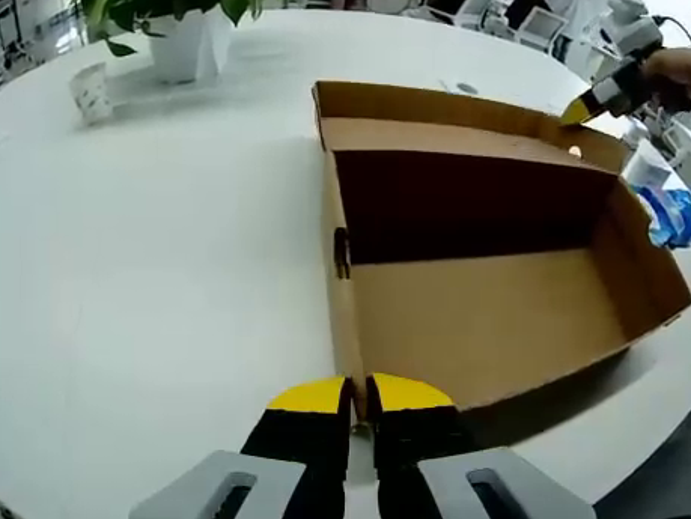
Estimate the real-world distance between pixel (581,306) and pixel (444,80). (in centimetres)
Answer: roughly 45.5 cm
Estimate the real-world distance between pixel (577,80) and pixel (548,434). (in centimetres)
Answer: roughly 110.9 cm
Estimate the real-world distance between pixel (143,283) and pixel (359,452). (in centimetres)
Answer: roughly 20.3 cm
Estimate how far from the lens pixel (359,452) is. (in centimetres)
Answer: roughly 17.3 cm
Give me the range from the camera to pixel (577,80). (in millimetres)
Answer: roughly 729 mm
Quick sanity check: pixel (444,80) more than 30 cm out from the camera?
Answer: yes
